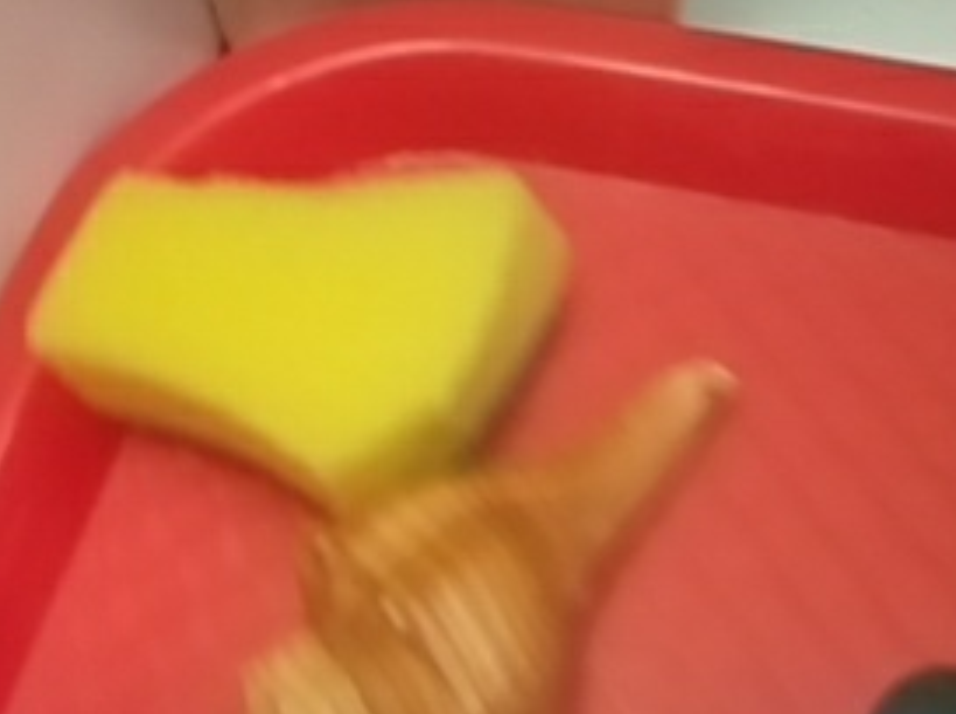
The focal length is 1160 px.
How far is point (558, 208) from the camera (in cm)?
17.2
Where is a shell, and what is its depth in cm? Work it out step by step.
Position in the image: (407, 712)
Opposite edges: (310, 551), (565, 674)
Size in pixels = sqrt((565 - 310)^2 + (674 - 551)^2) = 283 px
Physical size ≈ 3.1 cm
Distance from the camera = focal length * physical size / size in pixels = 1160 * 3.1 / 283 = 12.7 cm
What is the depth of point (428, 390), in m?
0.131
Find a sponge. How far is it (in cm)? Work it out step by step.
Position in the image: (330, 330)
Opposite edges: (33, 345), (544, 334)
Size in pixels = sqrt((544 - 33)^2 + (345 - 334)^2) = 511 px
Physical size ≈ 6.4 cm
Distance from the camera = focal length * physical size / size in pixels = 1160 * 6.4 / 511 = 14.5 cm
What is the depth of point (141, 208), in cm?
14.3
